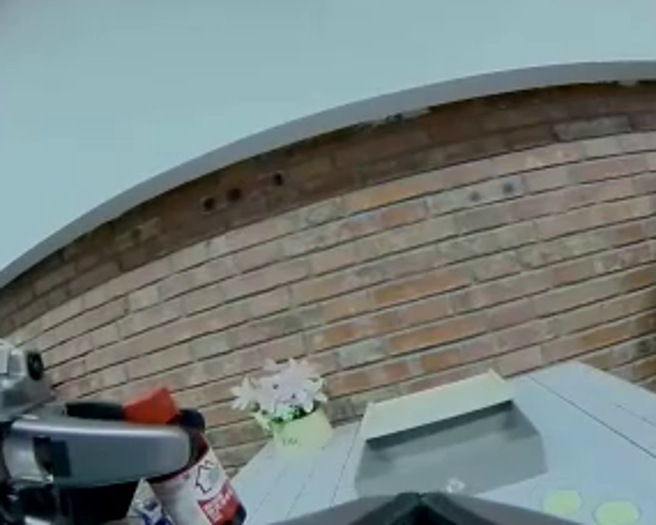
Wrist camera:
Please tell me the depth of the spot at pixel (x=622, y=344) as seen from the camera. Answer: 656 millimeters.
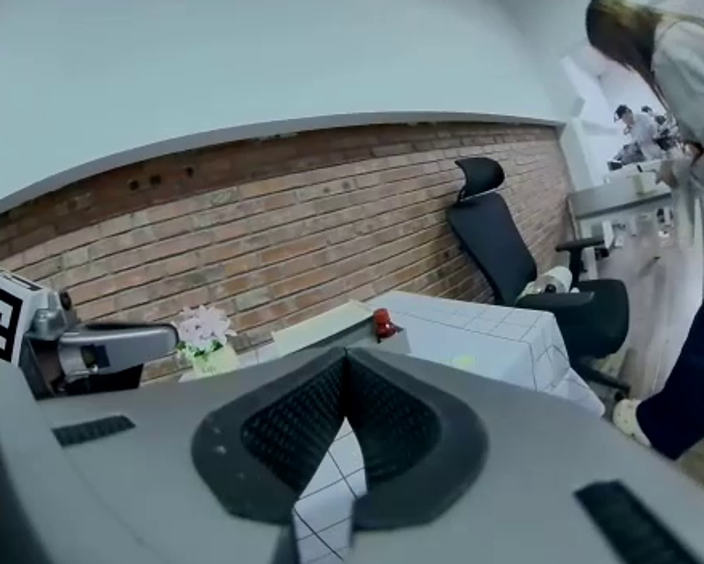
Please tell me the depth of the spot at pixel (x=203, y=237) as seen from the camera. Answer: 701 millimeters.
